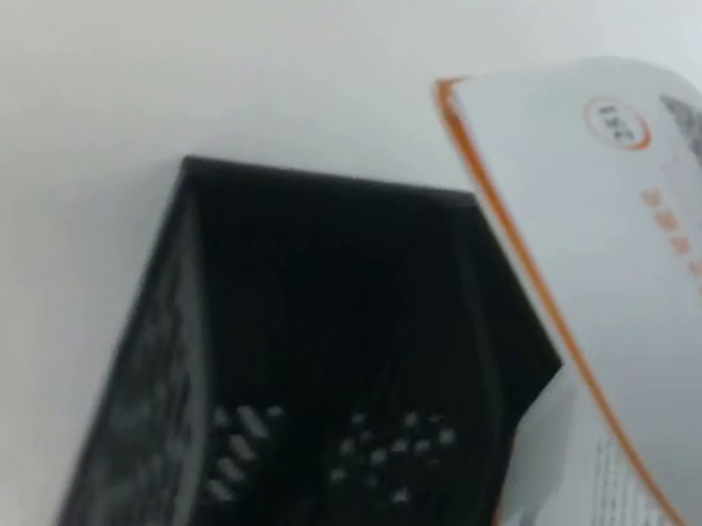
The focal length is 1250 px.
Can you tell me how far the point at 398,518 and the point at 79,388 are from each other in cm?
14.1

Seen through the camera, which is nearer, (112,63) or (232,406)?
(112,63)

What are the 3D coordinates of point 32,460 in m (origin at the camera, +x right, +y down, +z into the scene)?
(-0.126, 0.079, 0.504)

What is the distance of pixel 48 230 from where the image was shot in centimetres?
39.7

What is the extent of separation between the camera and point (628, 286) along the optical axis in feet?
0.471

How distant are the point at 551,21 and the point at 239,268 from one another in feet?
0.408

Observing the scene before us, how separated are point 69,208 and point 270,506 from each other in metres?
0.167

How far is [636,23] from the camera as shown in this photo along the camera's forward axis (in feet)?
1.175

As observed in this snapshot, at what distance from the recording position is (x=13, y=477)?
51.4cm

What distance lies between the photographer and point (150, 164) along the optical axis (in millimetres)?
378

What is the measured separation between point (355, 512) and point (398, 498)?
0.036m

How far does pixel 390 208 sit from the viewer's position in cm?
39.1

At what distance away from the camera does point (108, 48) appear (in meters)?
0.342

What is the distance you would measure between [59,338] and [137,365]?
0.177 ft

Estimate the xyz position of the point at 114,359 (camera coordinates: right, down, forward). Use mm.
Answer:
(-83, 34, 447)

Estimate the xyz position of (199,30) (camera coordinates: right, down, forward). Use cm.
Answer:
(-4.0, -6.1, 34.0)

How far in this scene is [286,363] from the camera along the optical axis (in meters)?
0.447

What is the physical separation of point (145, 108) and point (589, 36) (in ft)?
0.418

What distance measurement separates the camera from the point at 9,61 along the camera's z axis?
34.2cm
